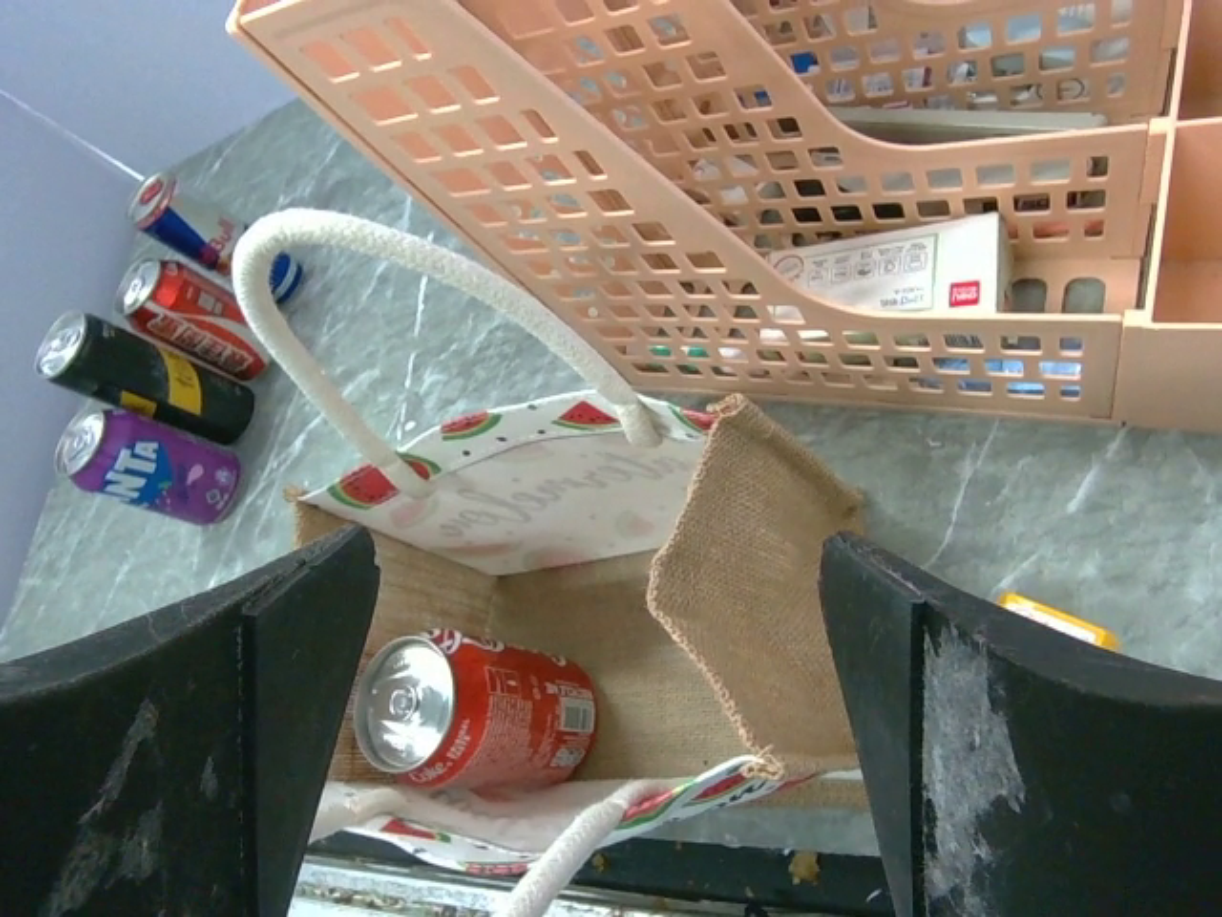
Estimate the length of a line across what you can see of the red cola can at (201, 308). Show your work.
Real size ≈ 5.9 cm
Endpoints: (181, 351), (213, 284)
Size in the image = √((213 − 181)² + (351 − 284)²) = 74 px
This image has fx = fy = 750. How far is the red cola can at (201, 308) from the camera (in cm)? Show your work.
Distance from the camera = focal length × real size / size in the image = 750 × 5.9 / 74 = 59.8 cm
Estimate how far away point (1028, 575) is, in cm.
31.8
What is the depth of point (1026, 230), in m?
0.341
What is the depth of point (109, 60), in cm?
79.6
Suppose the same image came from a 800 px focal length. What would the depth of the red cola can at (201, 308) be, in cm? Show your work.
Distance from the camera = focal length × real size / size in the image = 800 × 5.9 / 74 = 63.8 cm
